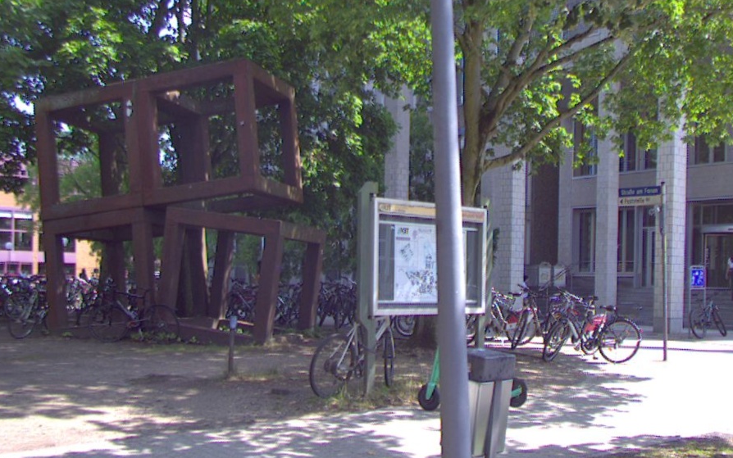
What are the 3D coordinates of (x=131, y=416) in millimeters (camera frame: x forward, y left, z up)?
(7326, 2151, -1654)

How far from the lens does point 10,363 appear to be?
10.7m

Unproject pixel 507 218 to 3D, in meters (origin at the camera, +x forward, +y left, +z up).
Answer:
(25.87, -4.45, 0.31)

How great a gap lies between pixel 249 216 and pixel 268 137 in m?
2.51

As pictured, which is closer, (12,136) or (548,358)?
(548,358)

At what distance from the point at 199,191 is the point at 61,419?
7336mm

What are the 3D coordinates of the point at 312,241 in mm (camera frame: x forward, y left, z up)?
(15403, 1002, -229)

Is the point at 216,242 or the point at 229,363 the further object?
the point at 216,242

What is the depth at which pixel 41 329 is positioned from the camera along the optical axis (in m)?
14.9

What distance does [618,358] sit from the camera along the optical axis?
13225mm

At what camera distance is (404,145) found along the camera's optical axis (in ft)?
99.2

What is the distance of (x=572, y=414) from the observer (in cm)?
825

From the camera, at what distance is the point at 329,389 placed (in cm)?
898

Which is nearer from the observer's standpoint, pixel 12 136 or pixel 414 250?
pixel 414 250

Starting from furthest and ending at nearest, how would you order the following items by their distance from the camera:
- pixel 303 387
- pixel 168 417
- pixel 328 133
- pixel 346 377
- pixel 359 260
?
1. pixel 328 133
2. pixel 346 377
3. pixel 303 387
4. pixel 359 260
5. pixel 168 417

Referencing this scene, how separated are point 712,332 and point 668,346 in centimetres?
577

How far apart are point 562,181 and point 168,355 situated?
2817 centimetres

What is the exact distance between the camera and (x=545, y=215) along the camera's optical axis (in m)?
39.9

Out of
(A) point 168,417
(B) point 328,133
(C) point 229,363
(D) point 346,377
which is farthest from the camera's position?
(B) point 328,133

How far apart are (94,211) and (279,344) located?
426 cm

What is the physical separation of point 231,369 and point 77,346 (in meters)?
4.86

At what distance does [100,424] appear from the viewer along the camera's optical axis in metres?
6.95

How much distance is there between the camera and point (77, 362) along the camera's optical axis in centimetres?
1118
